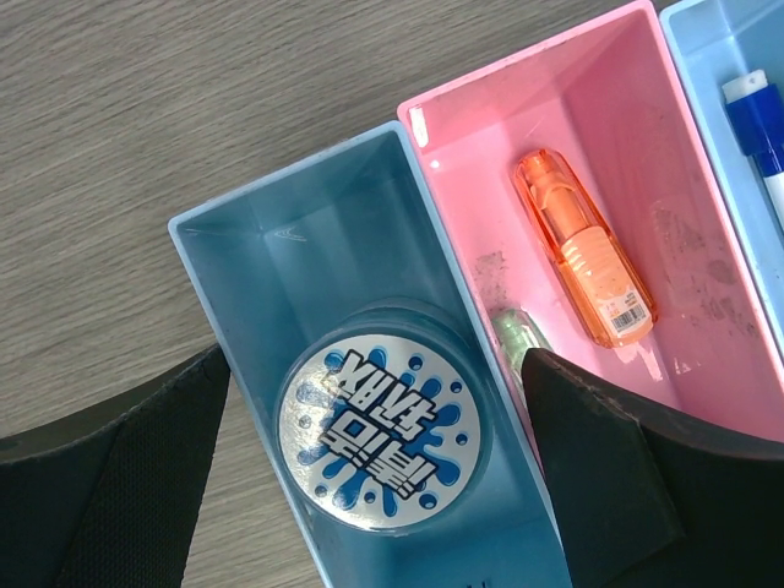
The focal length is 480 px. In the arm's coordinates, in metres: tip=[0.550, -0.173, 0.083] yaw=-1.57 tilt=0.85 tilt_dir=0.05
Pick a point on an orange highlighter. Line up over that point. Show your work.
Orange highlighter: at (610, 299)
Going straight down, the gripper lands at: (382, 355)
Offset right in the picture ≈ 0.087 m
Offset up in the picture ≈ 0.016 m
Picture right, in the arm's axes = (cos(yaw), sin(yaw)) = (cos(-1.57), sin(-1.57)) = (0.001, -1.000)
Picture up, in the arm's axes = (-sin(yaw), cos(yaw)) = (1.000, 0.001)
Move = offset right × picture right + offset up × picture up = 0.087 × (0.001, -1.000) + 0.016 × (1.000, 0.001) = (0.016, -0.087) m
Target = tip + move = (0.550, -0.173) + (0.016, -0.087) = (0.566, -0.260) m
Distance to move = √(0.016² + (-0.087)²) = 0.088 m
Lined up before the move (within 0.02 m)? 0.088 ≥ 0.02, so no
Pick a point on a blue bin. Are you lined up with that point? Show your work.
Blue bin: at (325, 256)
Going straight down, the gripper lands at: (382, 355)
Offset right in the picture ≈ -0.028 m
Offset up in the picture ≈ 0.034 m
Picture right, in the arm's axes = (cos(yaw), sin(yaw)) = (cos(-1.57), sin(-1.57)) = (0.001, -1.000)
Picture up, in the arm's axes = (-sin(yaw), cos(yaw)) = (1.000, 0.001)
Move = offset right × picture right + offset up × picture up = -0.028 × (0.001, -1.000) + 0.034 × (1.000, 0.001) = (0.034, 0.028) m
Target = tip + move = (0.550, -0.173) + (0.034, 0.028) = (0.584, -0.145) m
Distance to move = √(0.034² + 0.028²) = 0.044 m
Lined up (within 0.02 m)? 0.044 ≥ 0.02, so no
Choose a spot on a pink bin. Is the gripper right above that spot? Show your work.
Pink bin: at (594, 94)
Going straight down, the gripper lands at: (382, 355)
Offset right in the picture ≈ 0.077 m
Offset up in the picture ≈ 0.093 m
Picture right, in the arm's axes = (cos(yaw), sin(yaw)) = (cos(-1.57), sin(-1.57)) = (0.001, -1.000)
Picture up, in the arm's axes = (-sin(yaw), cos(yaw)) = (1.000, 0.001)
Move = offset right × picture right + offset up × picture up = 0.077 × (0.001, -1.000) + 0.093 × (1.000, 0.001) = (0.093, -0.077) m
Target = tip + move = (0.550, -0.173) + (0.093, -0.077) = (0.643, -0.250) m
Distance to move = √(0.093² + (-0.077)²) = 0.121 m
Lined up (within 0.02 m)? 0.121 ≥ 0.02, so no
